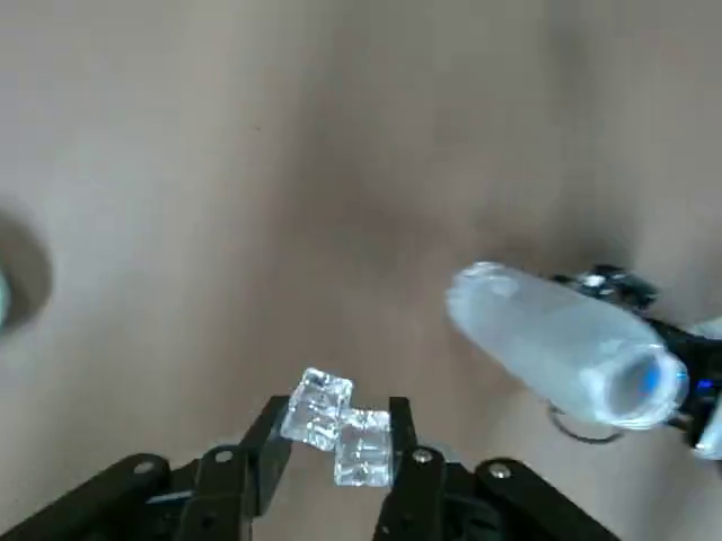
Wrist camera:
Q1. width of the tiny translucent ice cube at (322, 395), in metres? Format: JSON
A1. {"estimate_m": 0.017}

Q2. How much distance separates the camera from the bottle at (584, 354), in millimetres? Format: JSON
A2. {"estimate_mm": 292}

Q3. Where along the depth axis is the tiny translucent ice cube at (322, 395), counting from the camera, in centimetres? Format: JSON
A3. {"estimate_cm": 14.9}

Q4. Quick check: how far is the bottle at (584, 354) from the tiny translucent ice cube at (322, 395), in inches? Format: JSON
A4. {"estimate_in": 8.5}

